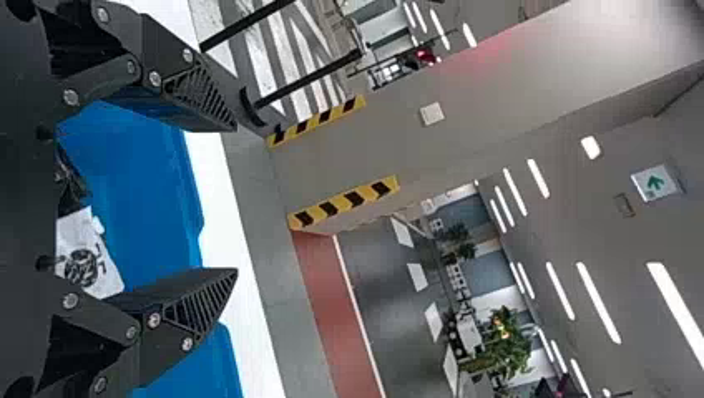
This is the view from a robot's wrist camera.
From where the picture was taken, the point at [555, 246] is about 678 cm away.
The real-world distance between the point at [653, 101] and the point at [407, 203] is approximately 174 cm.
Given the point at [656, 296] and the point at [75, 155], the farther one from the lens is the point at [656, 296].
